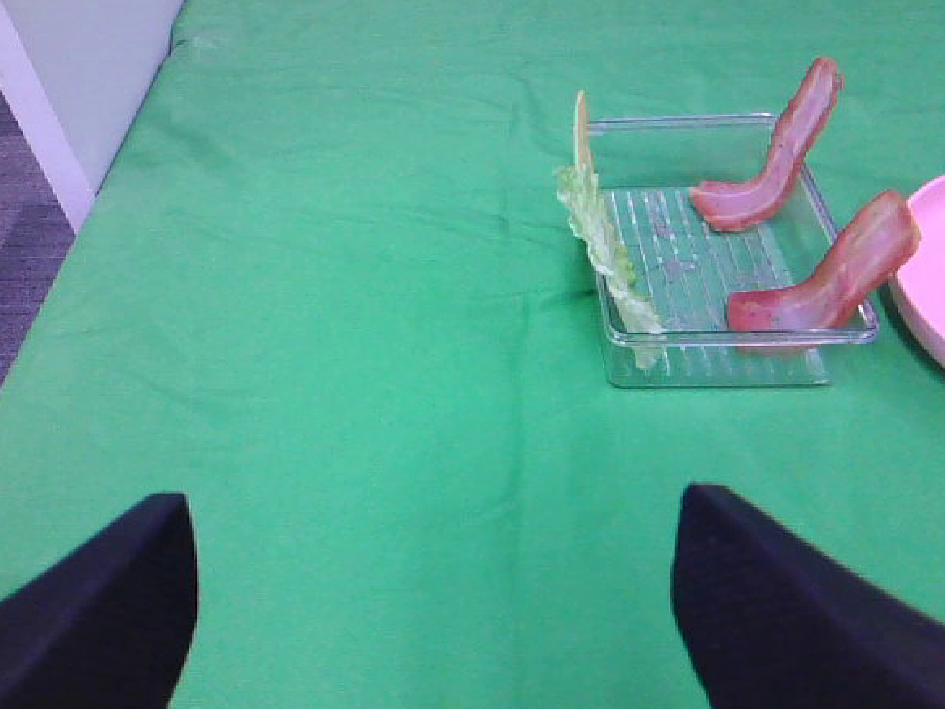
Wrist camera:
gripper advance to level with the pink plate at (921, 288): 33 cm
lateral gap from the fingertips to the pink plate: 28 cm to the right
